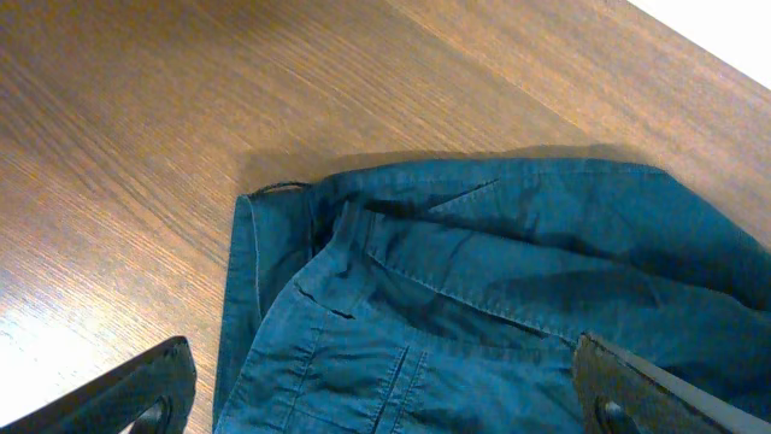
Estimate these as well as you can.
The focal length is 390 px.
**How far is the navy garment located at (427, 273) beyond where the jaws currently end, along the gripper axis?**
Approximately 18.8 cm.

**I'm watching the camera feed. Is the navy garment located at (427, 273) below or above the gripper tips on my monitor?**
The navy garment located at (427, 273) appears above the gripper tips in the photo.

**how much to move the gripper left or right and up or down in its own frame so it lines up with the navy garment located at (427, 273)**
Move 3.2 cm to the right and 10.3 cm down.

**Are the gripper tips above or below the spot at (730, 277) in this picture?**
The gripper tips appear below the spot at (730, 277) in the picture.

